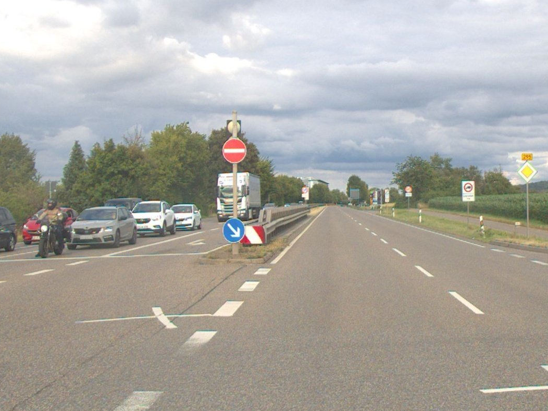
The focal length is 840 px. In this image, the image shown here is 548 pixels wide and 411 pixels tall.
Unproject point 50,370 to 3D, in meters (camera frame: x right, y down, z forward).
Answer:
(-2.07, 1.47, 8.10)

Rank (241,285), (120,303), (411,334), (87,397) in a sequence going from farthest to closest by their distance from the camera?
(241,285)
(120,303)
(411,334)
(87,397)

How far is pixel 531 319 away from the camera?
37.1 ft

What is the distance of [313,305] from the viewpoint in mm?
12922

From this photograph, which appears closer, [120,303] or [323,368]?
[323,368]

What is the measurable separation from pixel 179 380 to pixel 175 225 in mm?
35569

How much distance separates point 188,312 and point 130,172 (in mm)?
60115

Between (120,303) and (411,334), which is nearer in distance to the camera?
(411,334)

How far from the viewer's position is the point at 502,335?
32.3ft

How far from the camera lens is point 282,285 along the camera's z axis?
15687 millimetres

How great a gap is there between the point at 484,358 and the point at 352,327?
2444 mm

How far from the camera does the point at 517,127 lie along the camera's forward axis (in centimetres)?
3170

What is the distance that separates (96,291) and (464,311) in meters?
6.63

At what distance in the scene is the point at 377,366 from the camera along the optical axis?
7.98m

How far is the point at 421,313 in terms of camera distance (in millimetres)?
11849

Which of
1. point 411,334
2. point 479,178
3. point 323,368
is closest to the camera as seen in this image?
point 323,368

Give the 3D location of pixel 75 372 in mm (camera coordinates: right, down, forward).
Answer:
(-1819, 1465, 7964)

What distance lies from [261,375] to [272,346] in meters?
1.61

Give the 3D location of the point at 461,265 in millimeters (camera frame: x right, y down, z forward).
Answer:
(4745, 1446, 21009)

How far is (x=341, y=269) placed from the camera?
1954cm

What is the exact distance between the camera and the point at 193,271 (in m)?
19.0

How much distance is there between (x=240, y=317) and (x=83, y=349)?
115 inches

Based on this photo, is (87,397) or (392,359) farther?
(392,359)
